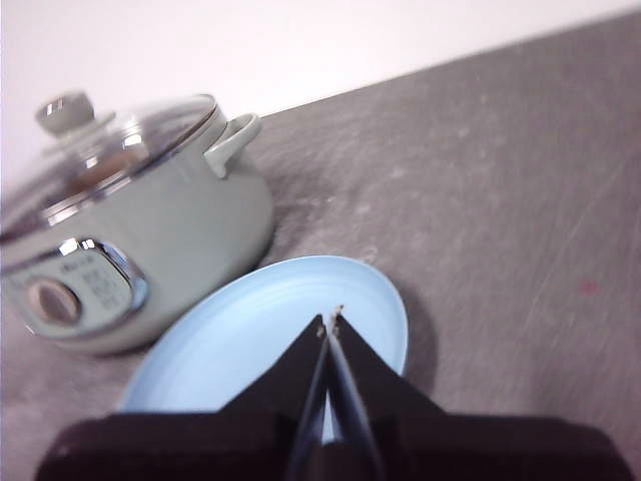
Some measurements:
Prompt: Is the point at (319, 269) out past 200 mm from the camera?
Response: yep

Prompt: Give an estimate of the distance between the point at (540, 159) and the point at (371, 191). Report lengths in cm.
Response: 15.7

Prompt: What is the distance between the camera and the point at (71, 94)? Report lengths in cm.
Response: 38.0

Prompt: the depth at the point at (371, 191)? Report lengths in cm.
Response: 46.1

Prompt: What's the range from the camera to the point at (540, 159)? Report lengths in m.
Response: 0.386

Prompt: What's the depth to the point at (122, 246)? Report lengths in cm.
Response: 32.4

